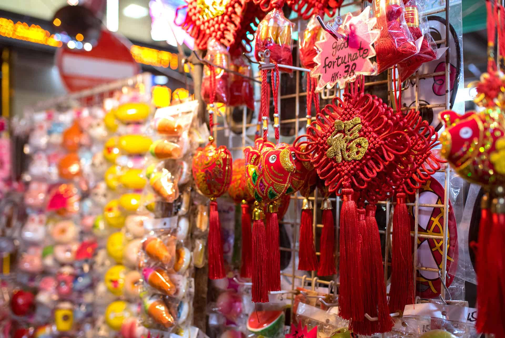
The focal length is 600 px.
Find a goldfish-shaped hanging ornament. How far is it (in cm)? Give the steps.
Pixel: (213, 188)
Endpoints: (212, 103), (216, 278)
Apparent size = sqrt((216 - 212)^2 + (278 - 103)^2) = 175 px
Physical size ≈ 23.9 cm
Depth = focal length * physical size / apparent size = 600 * 23.9 / 175 = 81.9 cm
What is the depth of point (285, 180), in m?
0.71
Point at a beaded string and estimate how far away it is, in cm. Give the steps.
Pixel: (276, 100)
Endpoints: (274, 62), (277, 143)
Apparent size = sqrt((277 - 274)^2 + (143 - 62)^2) = 81 px
Physical size ≈ 10.3 cm
Depth = focal length * physical size / apparent size = 600 * 10.3 / 81 = 76.3 cm
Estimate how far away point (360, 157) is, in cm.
65.2
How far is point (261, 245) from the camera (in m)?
0.72
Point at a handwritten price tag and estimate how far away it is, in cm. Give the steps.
Pixel: (347, 52)
Endpoints: (317, 91), (372, 18)
Apparent size = sqrt((372 - 317)^2 + (91 - 18)^2) = 91 px
Physical size ≈ 10.2 cm
Depth = focal length * physical size / apparent size = 600 * 10.2 / 91 = 67.3 cm
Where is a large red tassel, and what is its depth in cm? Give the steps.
Pixel: (350, 260)
Endpoints: (348, 188), (351, 318)
Apparent size = sqrt((351 - 348)^2 + (318 - 188)^2) = 130 px
Physical size ≈ 14.0 cm
Depth = focal length * physical size / apparent size = 600 * 14.0 / 130 = 64.6 cm
